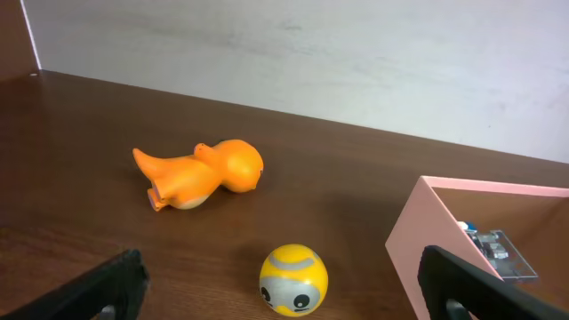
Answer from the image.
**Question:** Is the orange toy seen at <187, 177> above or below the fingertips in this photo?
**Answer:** Above.

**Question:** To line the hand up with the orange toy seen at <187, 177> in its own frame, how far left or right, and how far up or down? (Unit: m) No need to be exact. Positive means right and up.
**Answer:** -0.10, -0.08

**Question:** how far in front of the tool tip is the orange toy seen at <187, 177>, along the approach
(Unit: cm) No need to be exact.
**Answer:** 20

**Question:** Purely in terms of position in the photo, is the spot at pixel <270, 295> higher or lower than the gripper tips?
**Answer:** Lower.

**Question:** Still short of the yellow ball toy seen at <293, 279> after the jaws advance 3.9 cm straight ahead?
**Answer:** Yes.

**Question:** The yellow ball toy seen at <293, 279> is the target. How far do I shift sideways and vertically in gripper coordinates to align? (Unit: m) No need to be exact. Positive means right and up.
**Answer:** 0.01, -0.11

